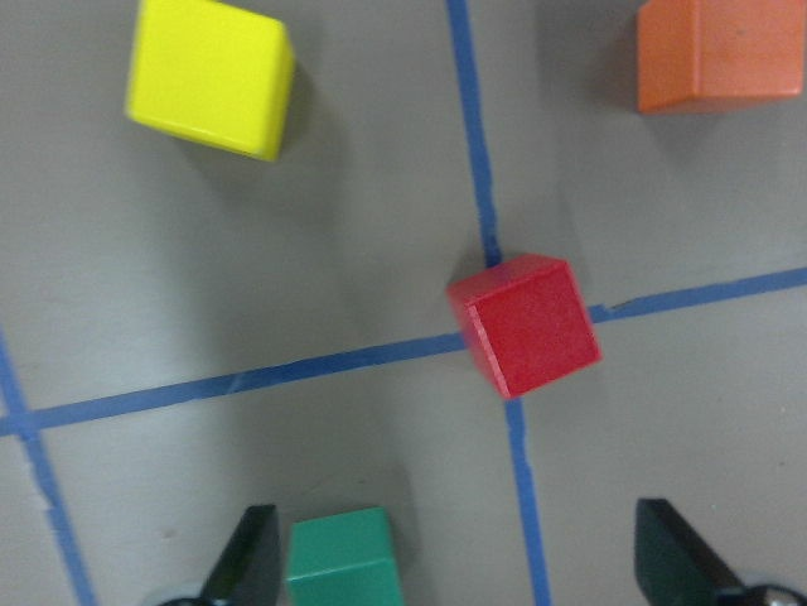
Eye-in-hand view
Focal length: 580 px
distance from fingertips to the red block seen at (522, 314)? Use millimeters. Format: JSON
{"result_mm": 135}

